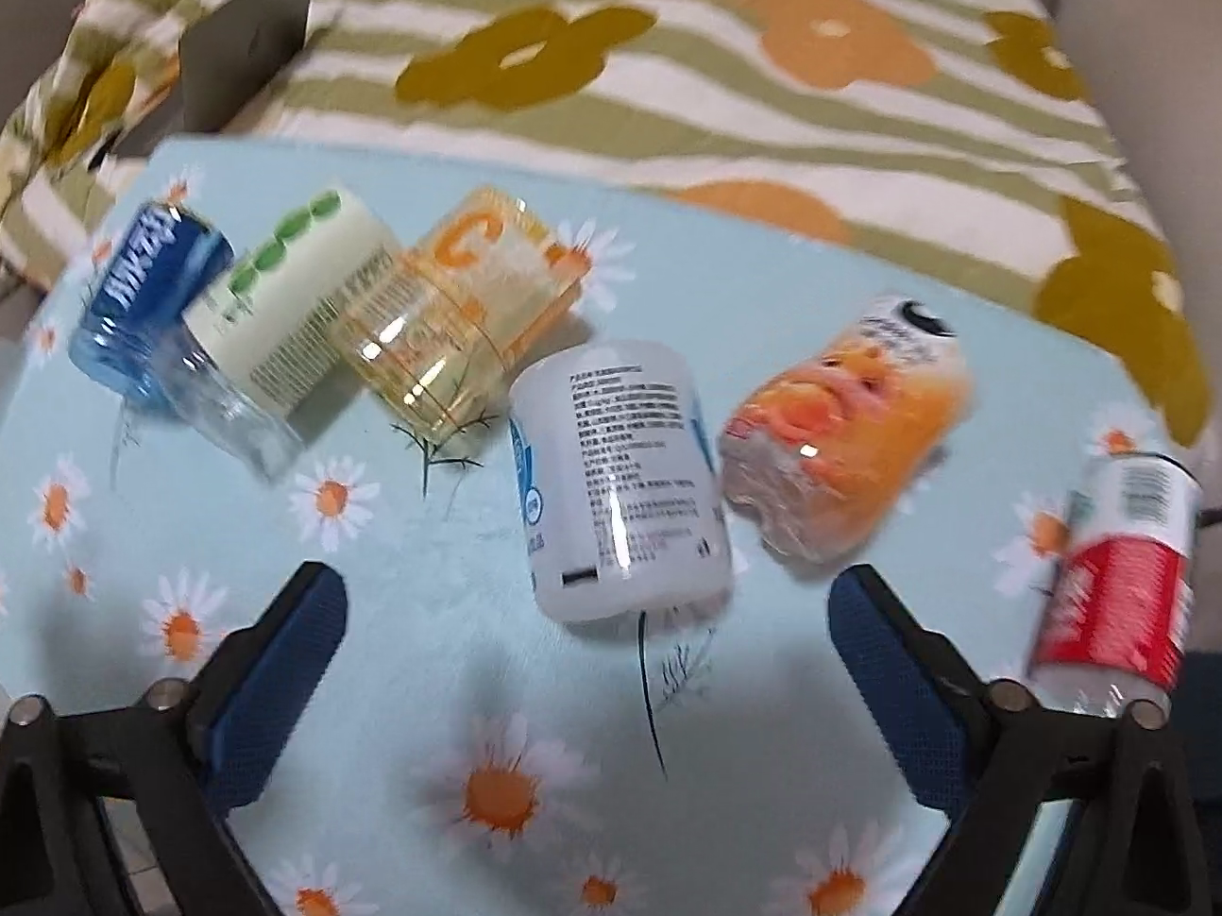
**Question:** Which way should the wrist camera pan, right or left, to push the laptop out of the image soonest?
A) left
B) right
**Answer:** B

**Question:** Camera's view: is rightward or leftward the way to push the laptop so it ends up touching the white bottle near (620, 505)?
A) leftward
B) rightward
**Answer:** B

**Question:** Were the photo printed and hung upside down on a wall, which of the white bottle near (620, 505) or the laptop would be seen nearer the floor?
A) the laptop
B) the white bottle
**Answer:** A

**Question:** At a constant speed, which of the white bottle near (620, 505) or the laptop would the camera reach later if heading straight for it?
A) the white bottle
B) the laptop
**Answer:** B

